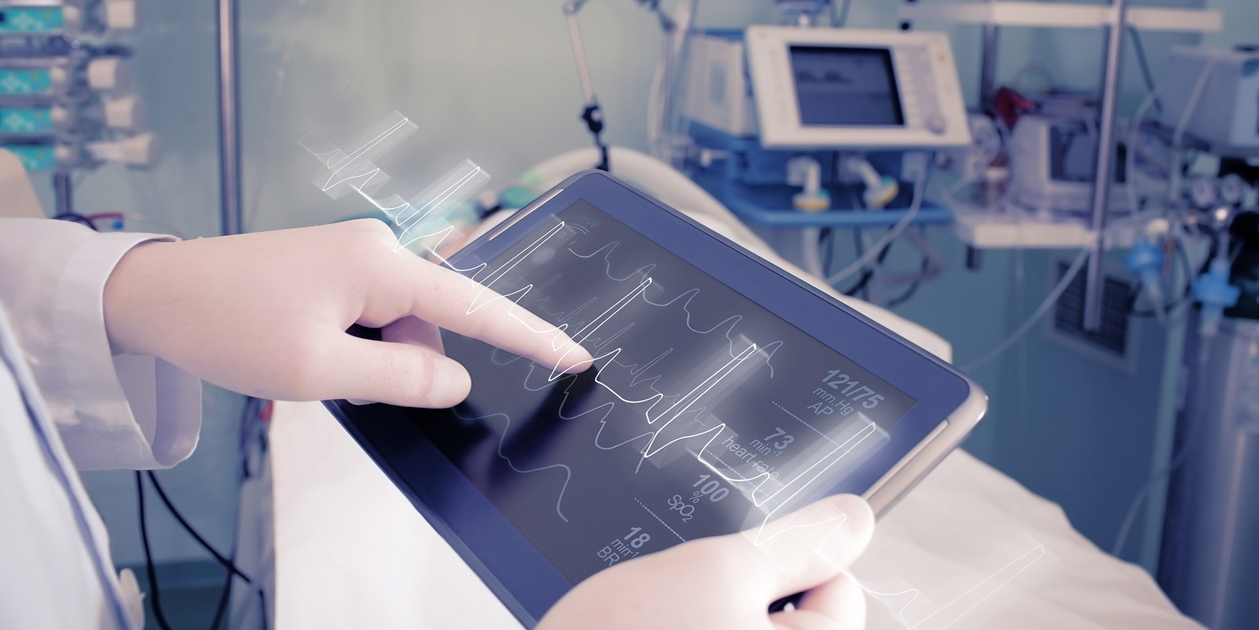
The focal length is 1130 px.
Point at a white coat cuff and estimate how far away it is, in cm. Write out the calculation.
Location: (109, 382)
Edges: (76, 251), (143, 468)
Span in the image = √((143 - 76)² + (468 - 251)²) = 227 px
True span ≈ 11.5 cm
Depth = focal length × true span / span in the image = 1130 × 11.5 / 227 = 57.2 cm
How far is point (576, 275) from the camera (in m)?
0.61
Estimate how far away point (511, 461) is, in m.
0.56
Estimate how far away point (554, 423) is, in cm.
56.4
